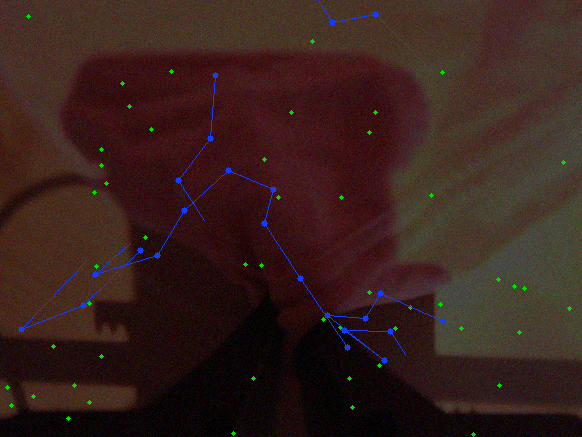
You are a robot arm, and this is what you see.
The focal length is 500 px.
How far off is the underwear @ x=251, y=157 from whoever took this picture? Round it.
13 cm

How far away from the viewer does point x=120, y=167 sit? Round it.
13 cm

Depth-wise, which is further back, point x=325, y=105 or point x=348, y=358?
point x=325, y=105

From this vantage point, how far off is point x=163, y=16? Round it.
14 cm

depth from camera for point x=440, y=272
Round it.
13 cm

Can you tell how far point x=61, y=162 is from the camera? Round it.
14 cm

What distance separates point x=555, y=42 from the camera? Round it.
13 cm

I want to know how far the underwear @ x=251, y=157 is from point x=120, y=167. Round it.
3 cm

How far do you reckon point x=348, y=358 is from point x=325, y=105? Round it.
7 cm

